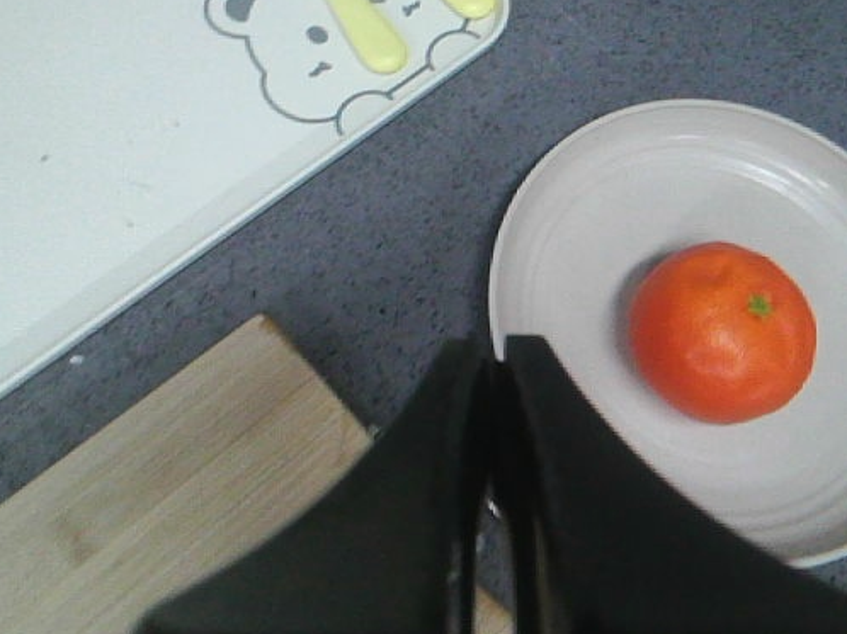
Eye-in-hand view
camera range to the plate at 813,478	34.6 cm
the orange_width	6.8 cm
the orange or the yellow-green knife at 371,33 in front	the orange
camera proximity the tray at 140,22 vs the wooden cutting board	the wooden cutting board
